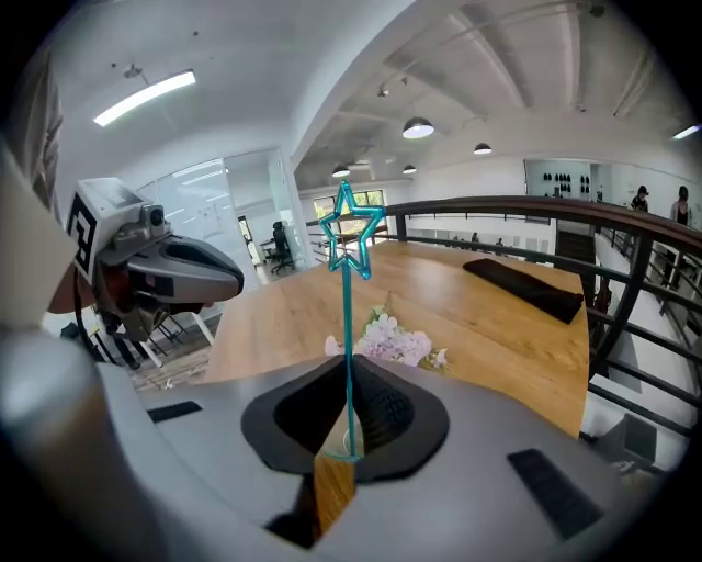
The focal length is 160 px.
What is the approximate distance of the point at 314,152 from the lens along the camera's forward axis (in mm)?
4152

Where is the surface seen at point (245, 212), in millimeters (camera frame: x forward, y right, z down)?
(4066, -3060, -1854)

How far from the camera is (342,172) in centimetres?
416.4

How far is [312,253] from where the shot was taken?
2.83 m

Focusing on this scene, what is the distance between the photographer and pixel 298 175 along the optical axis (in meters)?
4.50

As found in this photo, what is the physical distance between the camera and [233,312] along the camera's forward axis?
0.59 metres

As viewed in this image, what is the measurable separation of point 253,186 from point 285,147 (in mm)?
2374

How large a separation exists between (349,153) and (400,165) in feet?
7.23

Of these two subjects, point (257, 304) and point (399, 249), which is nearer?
point (257, 304)

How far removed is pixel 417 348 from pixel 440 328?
110 millimetres

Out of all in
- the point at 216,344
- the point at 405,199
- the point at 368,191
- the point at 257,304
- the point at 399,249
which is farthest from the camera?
the point at 405,199

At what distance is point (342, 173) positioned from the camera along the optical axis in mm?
4225

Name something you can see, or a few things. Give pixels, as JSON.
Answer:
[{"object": "star stick", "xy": [350, 329]}]

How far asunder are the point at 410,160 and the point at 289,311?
7.27 metres

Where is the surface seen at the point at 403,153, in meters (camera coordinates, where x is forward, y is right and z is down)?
(5.251, 1.913, -4.694)

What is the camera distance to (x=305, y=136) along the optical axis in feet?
5.40

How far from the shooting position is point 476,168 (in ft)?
13.71

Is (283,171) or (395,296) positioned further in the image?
(283,171)
